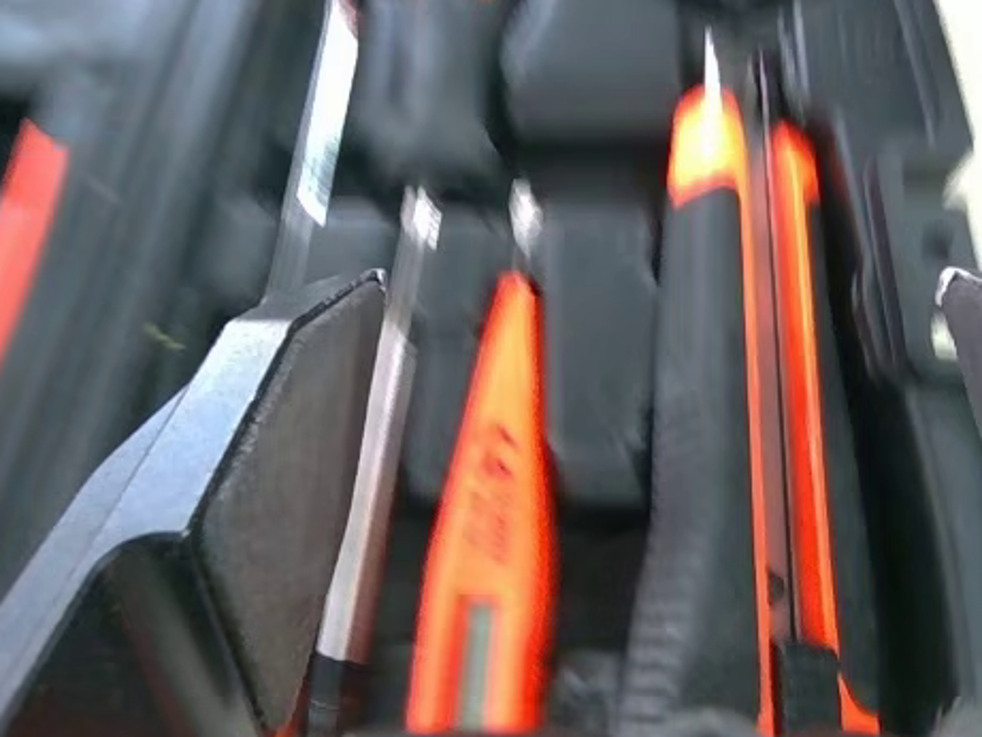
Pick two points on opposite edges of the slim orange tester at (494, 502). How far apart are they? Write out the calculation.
Physical size ≈ 1.7 cm
Edges: (442, 496), (552, 509)
Size in pixels = √((552 − 442)² + (509 − 496)²) = 111 px
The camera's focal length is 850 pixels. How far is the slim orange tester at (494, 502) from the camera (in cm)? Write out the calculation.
Depth = focal length × physical size ÷ size in pixels = 850 × 1.7 ÷ 111 = 13.0 cm
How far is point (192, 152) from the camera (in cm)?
16.5
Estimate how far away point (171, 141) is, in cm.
16.7
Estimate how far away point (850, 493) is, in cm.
13.4
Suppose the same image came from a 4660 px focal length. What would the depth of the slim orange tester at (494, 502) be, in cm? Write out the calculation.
Depth = focal length × physical size ÷ size in pixels = 4660 × 1.7 ÷ 111 = 71.4 cm
